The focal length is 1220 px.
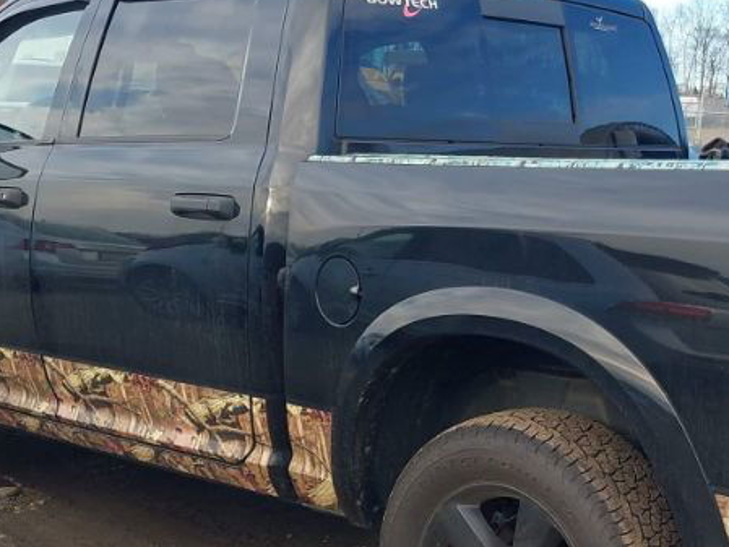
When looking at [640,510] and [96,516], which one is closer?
[640,510]

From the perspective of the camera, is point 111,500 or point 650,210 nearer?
point 650,210

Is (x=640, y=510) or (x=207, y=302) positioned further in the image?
(x=207, y=302)

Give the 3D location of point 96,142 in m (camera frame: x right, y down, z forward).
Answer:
(-0.81, -0.40, 4.01)

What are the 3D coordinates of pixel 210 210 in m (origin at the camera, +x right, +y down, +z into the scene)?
(-0.42, -0.17, 3.50)

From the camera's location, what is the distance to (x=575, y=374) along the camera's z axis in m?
2.94

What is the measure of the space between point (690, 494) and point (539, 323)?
1.68 feet

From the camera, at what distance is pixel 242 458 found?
11.7 feet

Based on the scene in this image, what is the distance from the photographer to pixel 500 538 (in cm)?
294

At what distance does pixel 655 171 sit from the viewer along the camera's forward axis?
261 cm

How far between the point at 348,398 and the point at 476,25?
1.33m

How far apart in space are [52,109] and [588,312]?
225 centimetres

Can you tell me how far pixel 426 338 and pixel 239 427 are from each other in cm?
79

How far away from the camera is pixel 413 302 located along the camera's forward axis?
9.82 ft

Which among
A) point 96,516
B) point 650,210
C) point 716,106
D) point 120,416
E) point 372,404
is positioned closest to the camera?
point 650,210

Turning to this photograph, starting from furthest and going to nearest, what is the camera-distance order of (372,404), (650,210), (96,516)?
(96,516), (372,404), (650,210)

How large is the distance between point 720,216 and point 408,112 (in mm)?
1336

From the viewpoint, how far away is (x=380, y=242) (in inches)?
122

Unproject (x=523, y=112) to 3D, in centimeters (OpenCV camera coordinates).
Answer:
(51, -51, 390)

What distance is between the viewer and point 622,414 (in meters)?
2.63

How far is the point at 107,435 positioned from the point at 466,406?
1315mm

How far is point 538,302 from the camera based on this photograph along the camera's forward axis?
2.74 metres

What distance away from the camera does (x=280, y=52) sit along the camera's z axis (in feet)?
11.6
